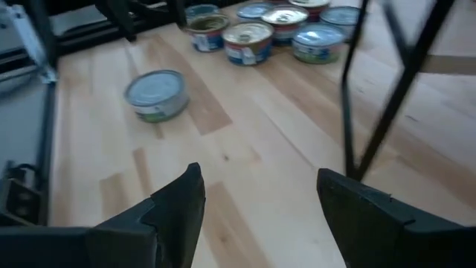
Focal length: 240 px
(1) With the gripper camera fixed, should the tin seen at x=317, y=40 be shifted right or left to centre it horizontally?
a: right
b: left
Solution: b
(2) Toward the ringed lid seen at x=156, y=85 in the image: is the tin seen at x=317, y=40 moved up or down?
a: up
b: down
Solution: b
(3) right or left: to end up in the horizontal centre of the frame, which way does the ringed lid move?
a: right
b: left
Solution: a
